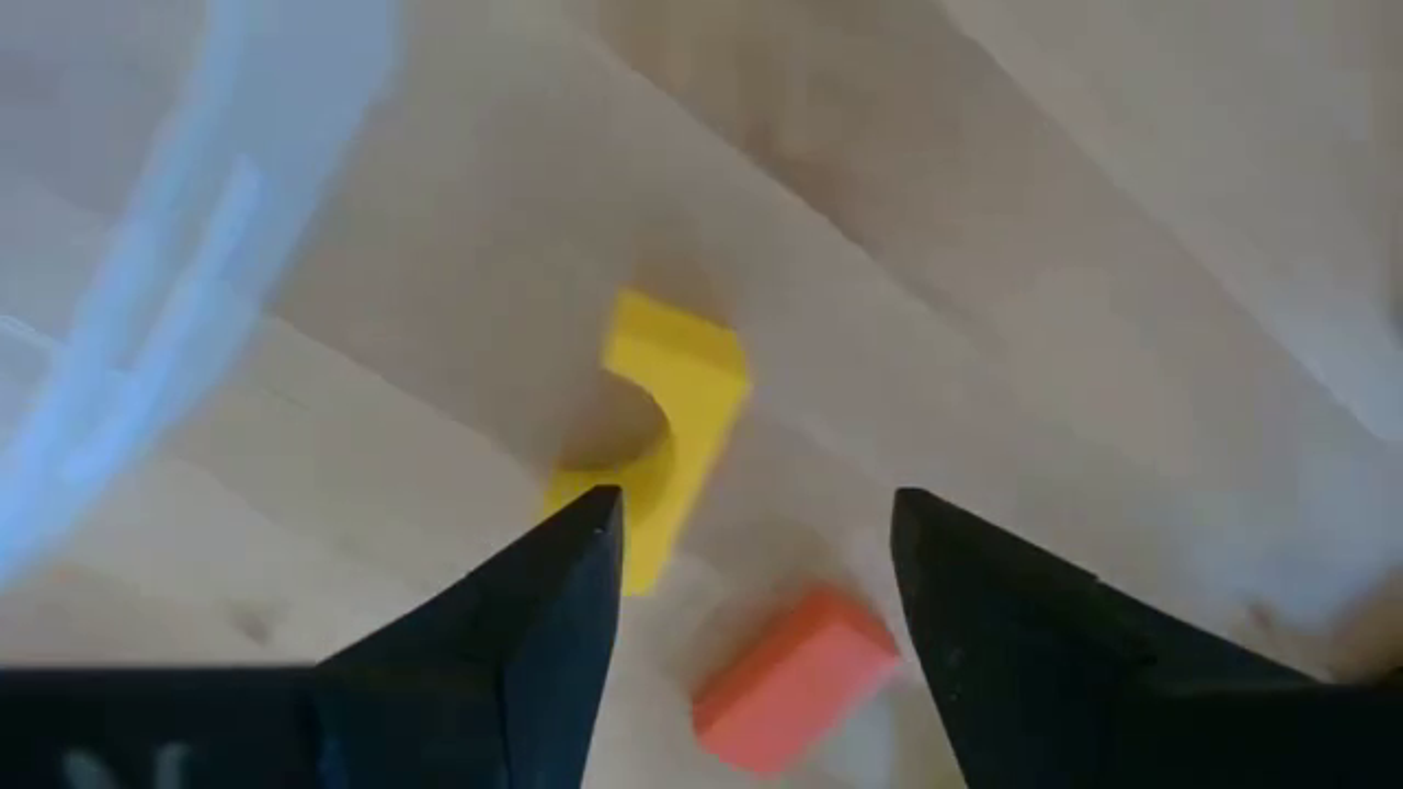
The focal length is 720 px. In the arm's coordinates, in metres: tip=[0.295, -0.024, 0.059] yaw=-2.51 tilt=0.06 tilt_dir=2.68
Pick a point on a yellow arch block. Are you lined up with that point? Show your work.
Yellow arch block: pixel (674, 353)
Where the gripper would land: (742, 396)
Error right in the image ≈ -0.014 m
Error up in the image ≈ 0.009 m
Image right, in the arm's axes = (cos(yaw), sin(yaw)) = (cos(-2.51), sin(-2.51)) = (-0.807, -0.590)
Image up, in the arm's axes = (-sin(yaw), cos(yaw)) = (0.590, -0.807)
Move = error right × image right + error up × image up = -0.014 × (-0.807, -0.590) + 0.009 × (0.590, -0.807) = (0.017, 0.001) m
Target = tip + move = (0.295, -0.024) + (0.017, 0.001) = (0.312, -0.023) m
Length of the move = √(0.017² + 0.001²) = 0.017 m
Lined up (within 0.02 m)? 0.017 < 0.02, so yes
